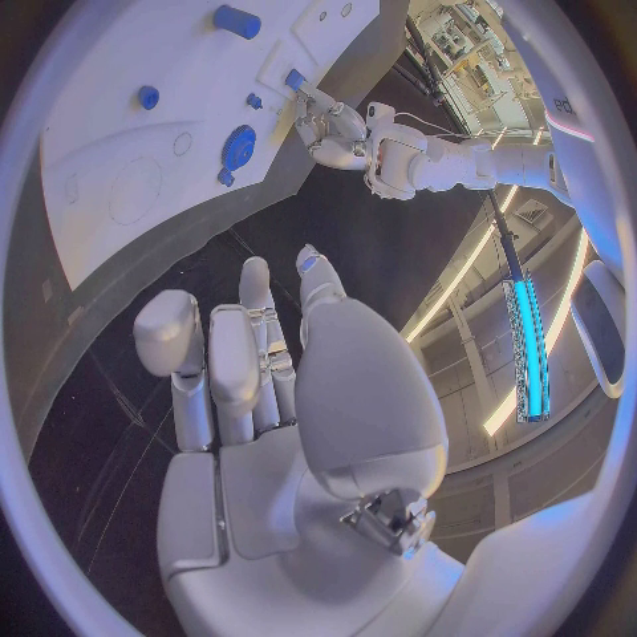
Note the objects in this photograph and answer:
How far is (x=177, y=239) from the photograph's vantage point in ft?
0.780

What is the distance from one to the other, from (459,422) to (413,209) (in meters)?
2.508

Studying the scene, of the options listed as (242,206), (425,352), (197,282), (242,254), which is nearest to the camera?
(242,206)

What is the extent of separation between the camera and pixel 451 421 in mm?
2009

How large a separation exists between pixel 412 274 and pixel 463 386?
6.633 ft

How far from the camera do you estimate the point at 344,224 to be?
3.465 ft

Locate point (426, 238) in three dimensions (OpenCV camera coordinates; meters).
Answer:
(0.833, -0.468, 1.101)

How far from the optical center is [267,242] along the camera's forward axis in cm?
107.0

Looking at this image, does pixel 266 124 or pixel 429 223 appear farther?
pixel 429 223

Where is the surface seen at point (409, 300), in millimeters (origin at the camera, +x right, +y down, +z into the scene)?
(767, -113, 1293)

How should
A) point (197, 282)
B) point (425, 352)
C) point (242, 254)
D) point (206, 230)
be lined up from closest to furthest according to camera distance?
1. point (206, 230)
2. point (197, 282)
3. point (242, 254)
4. point (425, 352)

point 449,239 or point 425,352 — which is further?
point 425,352

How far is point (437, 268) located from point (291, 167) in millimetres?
1276

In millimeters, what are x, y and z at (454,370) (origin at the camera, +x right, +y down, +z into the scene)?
(2184, 645, 2198)

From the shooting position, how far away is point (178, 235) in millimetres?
235

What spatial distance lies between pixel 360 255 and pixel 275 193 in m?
0.745

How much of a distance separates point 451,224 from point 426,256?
0.314 m

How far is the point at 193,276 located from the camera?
29.73 inches

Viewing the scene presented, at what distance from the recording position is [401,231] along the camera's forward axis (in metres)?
1.080

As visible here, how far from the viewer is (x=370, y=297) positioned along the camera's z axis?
4.157 ft

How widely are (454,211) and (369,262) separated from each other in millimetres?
791

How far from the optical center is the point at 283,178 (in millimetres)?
499

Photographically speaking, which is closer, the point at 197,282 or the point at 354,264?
the point at 197,282
